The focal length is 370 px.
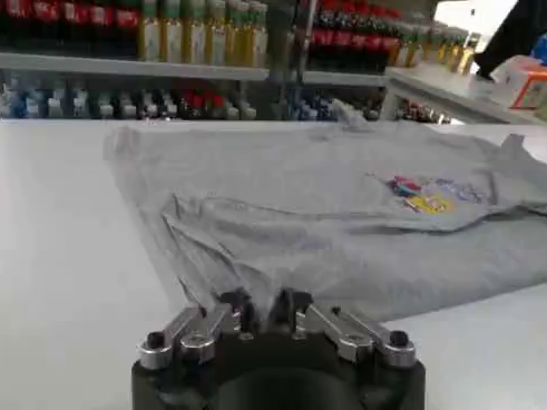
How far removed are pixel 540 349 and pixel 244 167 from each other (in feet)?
0.961

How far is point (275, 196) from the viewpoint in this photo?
0.364 metres

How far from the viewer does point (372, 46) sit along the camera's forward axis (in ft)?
4.715

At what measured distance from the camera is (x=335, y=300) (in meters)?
0.239

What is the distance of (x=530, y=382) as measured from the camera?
225 mm

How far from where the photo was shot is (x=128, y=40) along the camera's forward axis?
1109 mm

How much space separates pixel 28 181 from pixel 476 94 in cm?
118.4

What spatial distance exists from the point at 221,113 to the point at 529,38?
3.661 ft

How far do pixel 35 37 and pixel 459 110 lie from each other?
1.237 metres

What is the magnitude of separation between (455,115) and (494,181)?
0.727 meters

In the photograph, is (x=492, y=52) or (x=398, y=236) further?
(x=492, y=52)

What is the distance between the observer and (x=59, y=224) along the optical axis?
272 millimetres

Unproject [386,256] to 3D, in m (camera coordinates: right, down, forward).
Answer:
(0.085, 0.040, 0.289)

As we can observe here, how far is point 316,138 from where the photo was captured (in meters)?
0.531

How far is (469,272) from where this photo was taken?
0.964 ft

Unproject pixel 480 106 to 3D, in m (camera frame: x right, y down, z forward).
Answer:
(0.550, -0.263, 1.027)

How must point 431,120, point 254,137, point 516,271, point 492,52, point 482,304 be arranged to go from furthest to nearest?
point 431,120 > point 492,52 > point 254,137 > point 516,271 > point 482,304

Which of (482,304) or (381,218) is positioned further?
(381,218)

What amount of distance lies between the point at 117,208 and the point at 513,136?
0.600 m

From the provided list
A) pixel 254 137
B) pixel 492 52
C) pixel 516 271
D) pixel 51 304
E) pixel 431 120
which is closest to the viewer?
pixel 51 304

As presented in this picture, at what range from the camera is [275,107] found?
1.315 meters

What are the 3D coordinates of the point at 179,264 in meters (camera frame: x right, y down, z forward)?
(-0.066, 0.042, 0.253)

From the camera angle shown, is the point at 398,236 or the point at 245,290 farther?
the point at 398,236
